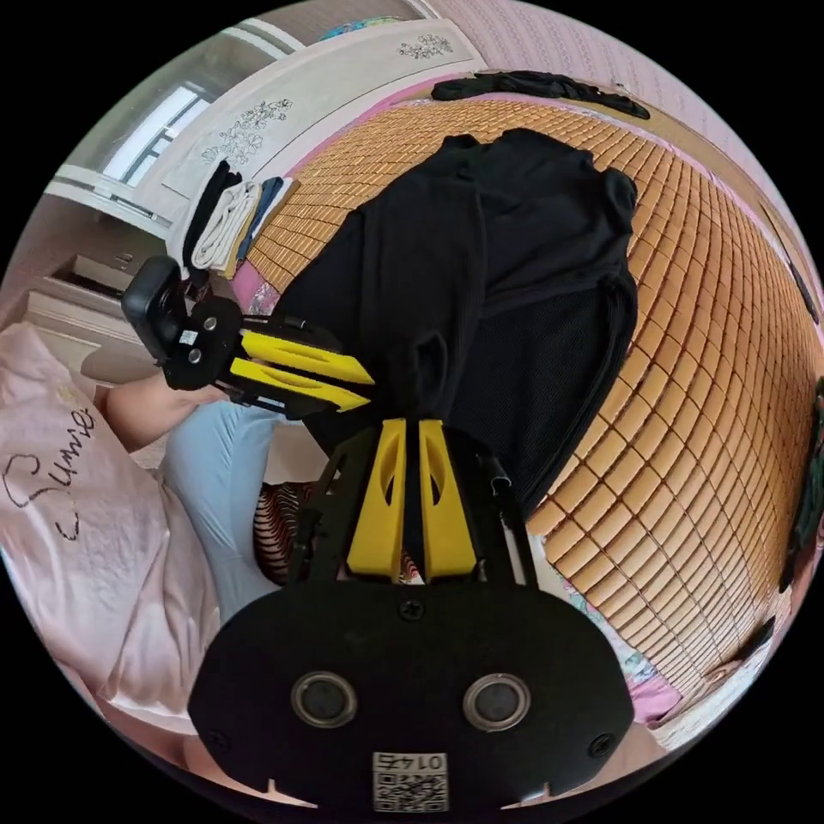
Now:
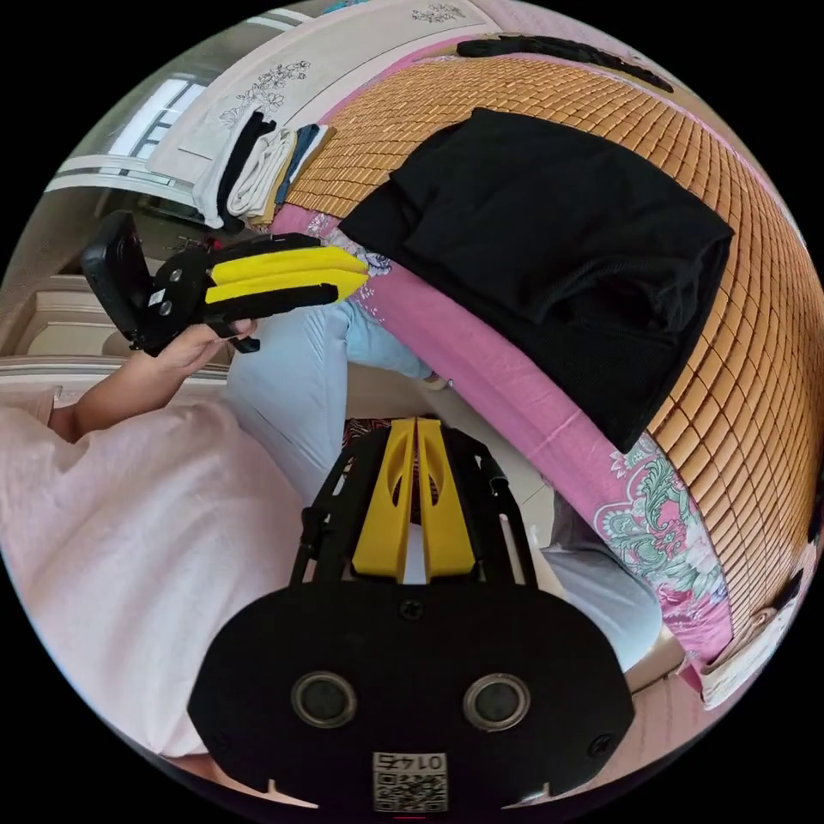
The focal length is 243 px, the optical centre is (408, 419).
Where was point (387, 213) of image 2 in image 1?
[309, 297]
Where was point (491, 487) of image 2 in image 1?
on the gripper
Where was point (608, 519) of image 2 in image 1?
hidden
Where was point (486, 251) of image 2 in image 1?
[373, 355]
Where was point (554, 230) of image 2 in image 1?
[444, 326]
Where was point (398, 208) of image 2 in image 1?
[317, 293]
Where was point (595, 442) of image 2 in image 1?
hidden
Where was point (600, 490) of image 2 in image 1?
hidden
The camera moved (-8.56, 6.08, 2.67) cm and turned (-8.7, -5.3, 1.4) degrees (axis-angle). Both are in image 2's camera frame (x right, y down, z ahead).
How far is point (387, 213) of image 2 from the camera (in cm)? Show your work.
In image 1: (309, 297)
Lens distortion: too large to triangulate
Estimated depth ≈ 24.5 cm
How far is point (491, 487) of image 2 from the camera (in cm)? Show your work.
In image 1: it moves with the camera, so can't triangulate
Estimated depth ≈ 8.0 cm
